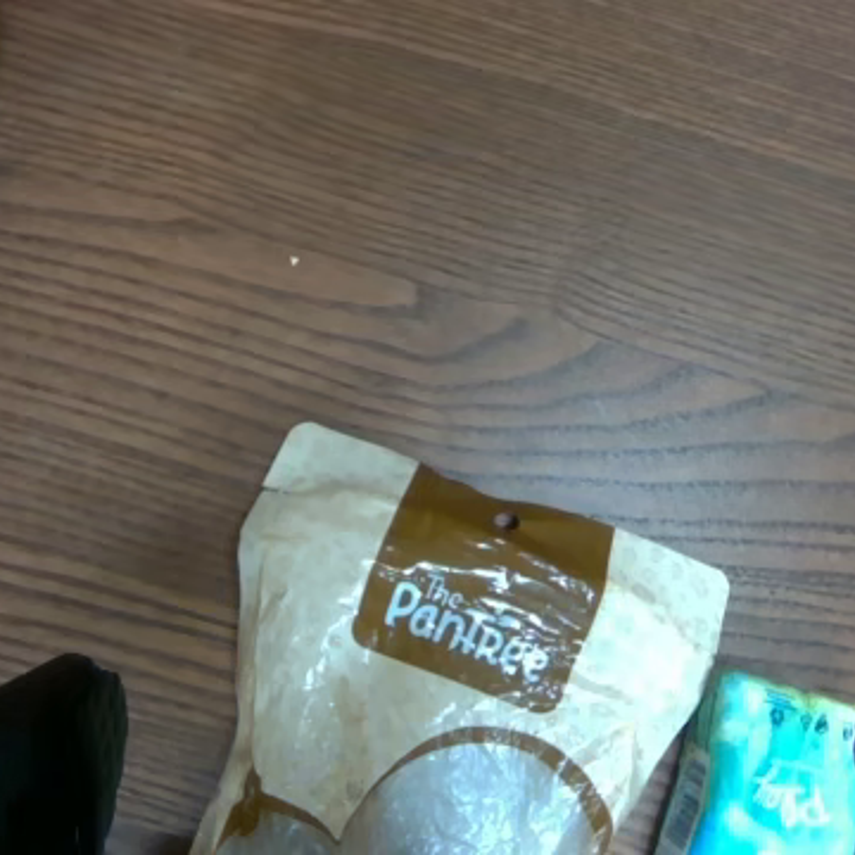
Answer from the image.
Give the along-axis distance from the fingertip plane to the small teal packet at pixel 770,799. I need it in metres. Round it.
0.09 m.
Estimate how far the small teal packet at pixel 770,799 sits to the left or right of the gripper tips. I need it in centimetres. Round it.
Right: 9 cm.
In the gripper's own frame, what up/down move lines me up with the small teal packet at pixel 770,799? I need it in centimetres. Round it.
Down: 13 cm.
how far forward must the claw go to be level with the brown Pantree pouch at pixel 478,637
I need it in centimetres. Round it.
11 cm.
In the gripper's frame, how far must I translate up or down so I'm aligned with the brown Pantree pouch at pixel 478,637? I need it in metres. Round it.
Down: 0.08 m.
